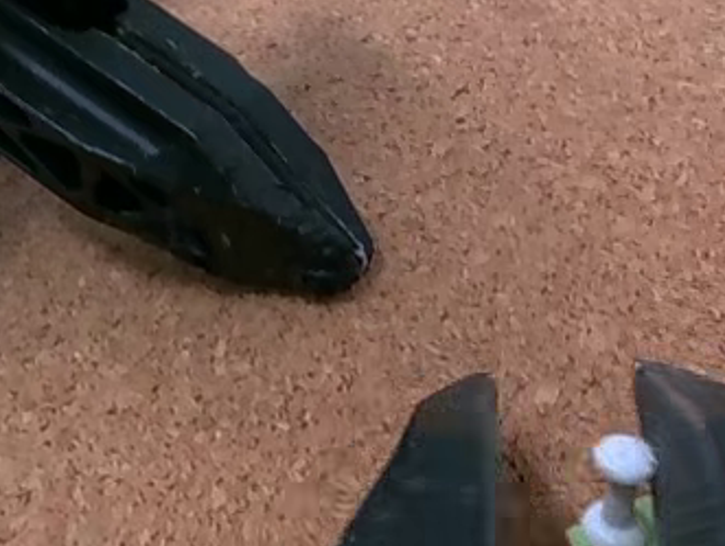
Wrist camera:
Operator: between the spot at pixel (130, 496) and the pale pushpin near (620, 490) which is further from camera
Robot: the spot at pixel (130, 496)
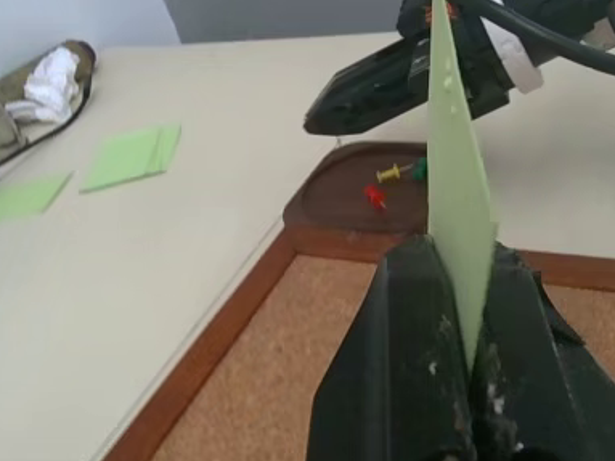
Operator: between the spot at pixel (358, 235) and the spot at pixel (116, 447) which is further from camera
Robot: the spot at pixel (358, 235)
